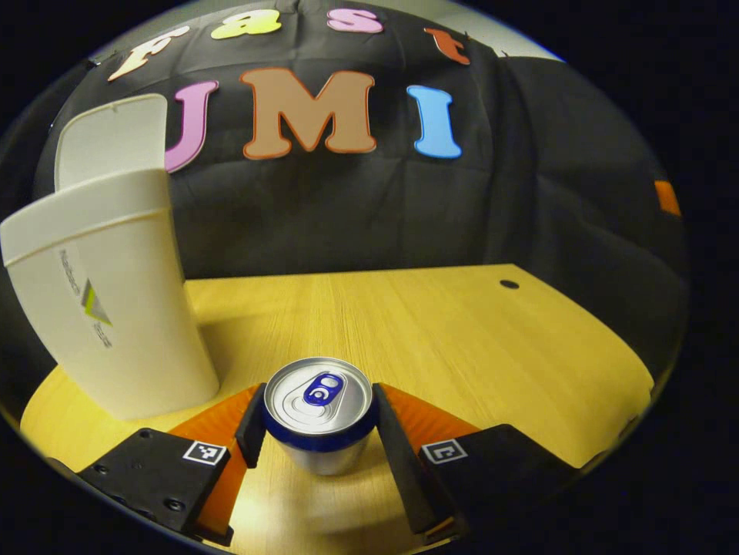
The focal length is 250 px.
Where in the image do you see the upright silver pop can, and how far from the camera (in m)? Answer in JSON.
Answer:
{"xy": [319, 412], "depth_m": 0.104}

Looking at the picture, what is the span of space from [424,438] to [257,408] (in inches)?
3.46

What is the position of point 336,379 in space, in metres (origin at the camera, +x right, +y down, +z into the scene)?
(-0.016, 0.064, 0.123)

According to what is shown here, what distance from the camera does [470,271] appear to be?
691 millimetres

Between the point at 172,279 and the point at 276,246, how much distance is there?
0.429m

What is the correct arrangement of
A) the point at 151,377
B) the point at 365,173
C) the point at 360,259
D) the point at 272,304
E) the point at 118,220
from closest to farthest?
the point at 118,220 → the point at 151,377 → the point at 272,304 → the point at 365,173 → the point at 360,259

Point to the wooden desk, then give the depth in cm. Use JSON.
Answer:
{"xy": [446, 340], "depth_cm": 39.0}

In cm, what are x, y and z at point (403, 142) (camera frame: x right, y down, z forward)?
(10.7, -39.2, 53.8)

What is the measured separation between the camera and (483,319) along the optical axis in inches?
17.87

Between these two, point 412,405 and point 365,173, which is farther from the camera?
point 365,173

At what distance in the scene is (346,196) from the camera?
1.878 ft

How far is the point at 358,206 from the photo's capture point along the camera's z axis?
0.593m

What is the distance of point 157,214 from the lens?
0.139 metres

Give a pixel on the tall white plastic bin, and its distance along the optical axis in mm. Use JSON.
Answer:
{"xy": [114, 307], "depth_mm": 121}

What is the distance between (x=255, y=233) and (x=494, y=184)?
71.0 cm

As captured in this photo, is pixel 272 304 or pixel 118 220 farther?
pixel 272 304

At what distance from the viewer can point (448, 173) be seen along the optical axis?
1.950 ft

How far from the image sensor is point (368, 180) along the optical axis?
1.862 ft

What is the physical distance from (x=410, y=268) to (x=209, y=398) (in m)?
0.615

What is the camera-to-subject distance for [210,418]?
0.263 feet
